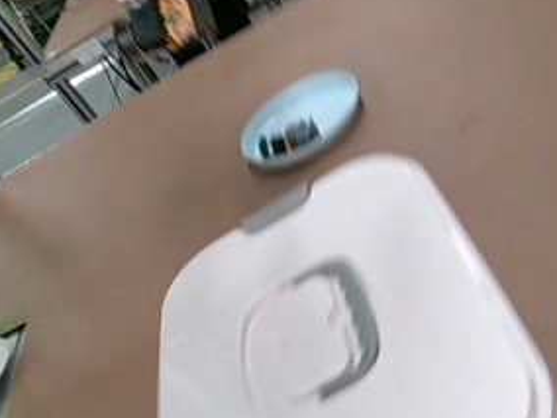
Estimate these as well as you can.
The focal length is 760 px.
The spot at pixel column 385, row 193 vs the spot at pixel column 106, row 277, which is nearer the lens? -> That would be the spot at pixel column 385, row 193.
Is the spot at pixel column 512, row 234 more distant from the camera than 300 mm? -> Yes
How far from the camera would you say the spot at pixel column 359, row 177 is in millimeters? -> It's 570 mm away.
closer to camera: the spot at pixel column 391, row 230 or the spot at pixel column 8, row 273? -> It looks like the spot at pixel column 391, row 230 is nearer.
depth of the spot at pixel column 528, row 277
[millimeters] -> 641 mm from the camera.
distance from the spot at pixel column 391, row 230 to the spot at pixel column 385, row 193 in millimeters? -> The distance is about 43 mm.
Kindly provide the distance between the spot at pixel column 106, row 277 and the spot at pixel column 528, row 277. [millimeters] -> Around 593 mm.
